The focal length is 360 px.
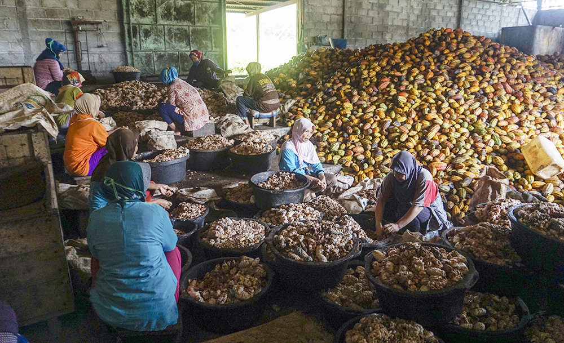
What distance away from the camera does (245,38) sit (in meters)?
19.3

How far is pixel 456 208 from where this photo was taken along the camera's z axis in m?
4.86

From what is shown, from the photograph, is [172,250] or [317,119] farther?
[317,119]

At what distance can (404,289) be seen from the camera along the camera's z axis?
6.53ft

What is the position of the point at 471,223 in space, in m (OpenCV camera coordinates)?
(2.00, 0.55, 3.78)

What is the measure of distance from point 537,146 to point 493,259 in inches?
141

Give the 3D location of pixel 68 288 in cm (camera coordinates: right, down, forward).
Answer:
(-152, 83, 255)

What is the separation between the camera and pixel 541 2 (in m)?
14.0

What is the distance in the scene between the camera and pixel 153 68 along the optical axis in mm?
8828

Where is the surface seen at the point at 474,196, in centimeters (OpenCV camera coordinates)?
(257, 34, 480)

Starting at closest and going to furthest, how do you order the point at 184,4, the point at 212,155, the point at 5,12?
the point at 212,155, the point at 5,12, the point at 184,4

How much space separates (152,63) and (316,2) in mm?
4814

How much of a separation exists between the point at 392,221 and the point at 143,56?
7.41 meters

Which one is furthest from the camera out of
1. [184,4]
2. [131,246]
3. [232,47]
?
[232,47]

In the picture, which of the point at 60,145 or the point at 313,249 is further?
the point at 60,145

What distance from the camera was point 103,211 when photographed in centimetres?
191

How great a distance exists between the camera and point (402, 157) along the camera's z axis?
3277 millimetres

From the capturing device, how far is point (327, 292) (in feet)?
7.93

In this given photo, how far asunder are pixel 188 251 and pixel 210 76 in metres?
4.97

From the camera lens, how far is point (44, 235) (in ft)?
7.86

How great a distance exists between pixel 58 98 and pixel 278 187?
3.33 metres

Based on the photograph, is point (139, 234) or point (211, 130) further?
point (211, 130)

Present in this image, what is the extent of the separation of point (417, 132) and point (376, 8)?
23.9ft
